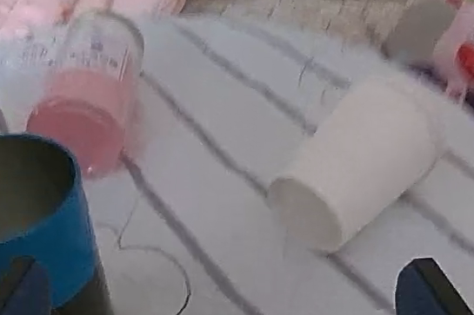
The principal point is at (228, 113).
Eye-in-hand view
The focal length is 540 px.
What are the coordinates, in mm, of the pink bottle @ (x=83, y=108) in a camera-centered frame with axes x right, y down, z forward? (-84, -11, 323)
